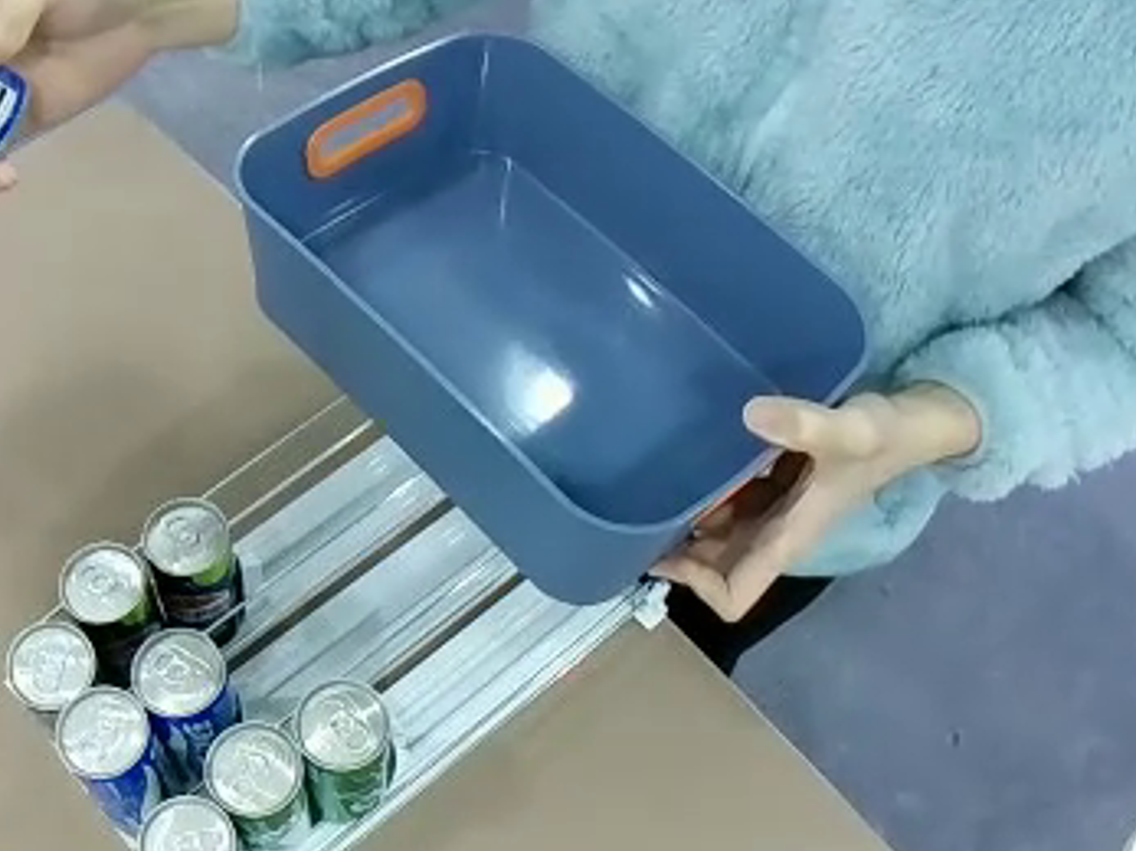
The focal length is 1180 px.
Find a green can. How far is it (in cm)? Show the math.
Position in the image: (342, 724)
Endpoints: (305, 760), (391, 741)
Size in pixels = sqrt((391 - 305)^2 + (760 - 741)^2) = 88 px
Actual size ≈ 4.7 cm
Depth = focal length * actual size / size in pixels = 1180 * 4.7 / 88 = 63.0 cm
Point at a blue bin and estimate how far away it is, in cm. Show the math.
Position in the image: (538, 296)
Endpoints: (345, 90), (736, 486)
Size in pixels = sqrt((736 - 345)^2 + (486 - 90)^2) = 557 px
Actual size ≈ 28.6 cm
Depth = focal length * actual size / size in pixels = 1180 * 28.6 / 557 = 60.6 cm
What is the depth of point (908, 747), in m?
1.749
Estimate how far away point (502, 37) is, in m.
0.597
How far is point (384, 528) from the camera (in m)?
0.820
